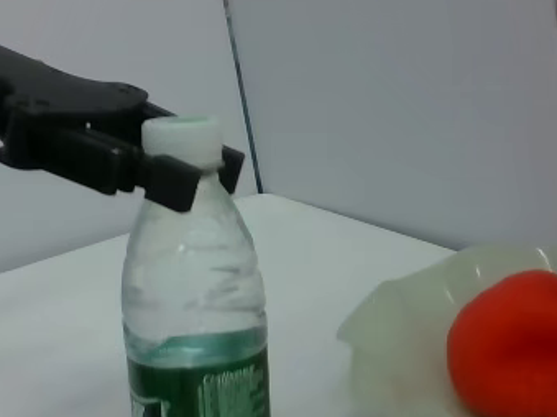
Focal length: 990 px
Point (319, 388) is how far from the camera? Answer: The distance between the camera and point (319, 388) comes out to 562 mm.
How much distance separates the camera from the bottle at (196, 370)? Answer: From the lens, the bottle at (196, 370) is about 393 mm away.
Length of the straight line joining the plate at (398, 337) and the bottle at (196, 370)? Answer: The distance from the plate at (398, 337) to the bottle at (196, 370) is 159 mm.
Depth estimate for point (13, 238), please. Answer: The distance between the lens and point (13, 238) is 878 mm.
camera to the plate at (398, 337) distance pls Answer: Along the camera's viewing axis, the plate at (398, 337) is 521 mm out.
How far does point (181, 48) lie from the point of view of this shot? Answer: The distance between the lens and point (181, 48) is 915 mm.
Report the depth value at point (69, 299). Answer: Relative to the camera, point (69, 299) sits at a depth of 772 mm.
